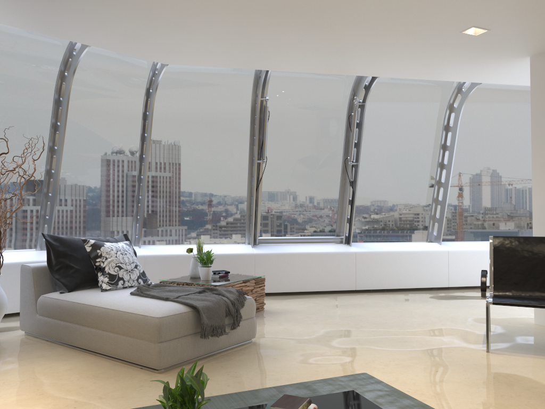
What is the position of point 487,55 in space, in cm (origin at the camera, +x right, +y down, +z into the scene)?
(233, -162, 511)

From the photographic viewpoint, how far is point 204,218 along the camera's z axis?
711cm

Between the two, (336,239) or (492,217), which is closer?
(336,239)

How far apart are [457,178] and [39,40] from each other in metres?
6.30

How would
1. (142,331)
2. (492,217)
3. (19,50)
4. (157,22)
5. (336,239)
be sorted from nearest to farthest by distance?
1. (142,331)
2. (157,22)
3. (19,50)
4. (336,239)
5. (492,217)

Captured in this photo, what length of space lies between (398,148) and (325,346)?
415cm

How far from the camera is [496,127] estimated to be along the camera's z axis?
762cm

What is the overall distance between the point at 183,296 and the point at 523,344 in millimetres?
3074

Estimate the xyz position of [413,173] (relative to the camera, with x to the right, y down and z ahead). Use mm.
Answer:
(2263, -499, 7559)

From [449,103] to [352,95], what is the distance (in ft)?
5.27

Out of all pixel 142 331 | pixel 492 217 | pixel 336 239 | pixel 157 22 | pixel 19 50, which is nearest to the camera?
pixel 142 331

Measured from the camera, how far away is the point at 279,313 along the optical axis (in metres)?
5.62

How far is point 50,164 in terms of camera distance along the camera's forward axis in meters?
5.88

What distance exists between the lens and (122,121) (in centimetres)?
637

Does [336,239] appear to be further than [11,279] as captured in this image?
Yes

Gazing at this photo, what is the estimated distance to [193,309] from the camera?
3.76m

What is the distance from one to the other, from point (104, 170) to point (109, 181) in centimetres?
19

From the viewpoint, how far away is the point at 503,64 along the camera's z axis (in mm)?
5433

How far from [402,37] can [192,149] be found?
3385 mm

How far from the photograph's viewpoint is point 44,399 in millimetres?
2979

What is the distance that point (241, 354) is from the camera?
3.95 m

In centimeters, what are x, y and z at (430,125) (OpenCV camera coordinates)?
(248, -124, 740)

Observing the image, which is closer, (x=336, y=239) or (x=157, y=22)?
(x=157, y=22)
